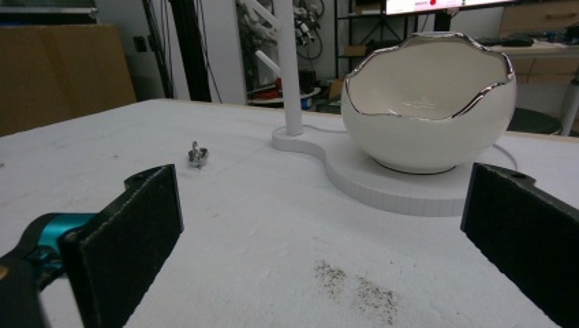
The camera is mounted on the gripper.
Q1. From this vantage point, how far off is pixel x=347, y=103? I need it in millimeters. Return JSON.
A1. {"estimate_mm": 246}

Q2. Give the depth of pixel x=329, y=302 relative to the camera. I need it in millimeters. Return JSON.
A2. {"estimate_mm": 152}

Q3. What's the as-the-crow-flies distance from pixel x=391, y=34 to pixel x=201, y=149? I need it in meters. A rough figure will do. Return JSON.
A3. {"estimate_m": 2.61}

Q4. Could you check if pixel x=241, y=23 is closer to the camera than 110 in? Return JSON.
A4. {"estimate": true}

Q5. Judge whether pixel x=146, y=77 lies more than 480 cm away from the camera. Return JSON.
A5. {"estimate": false}

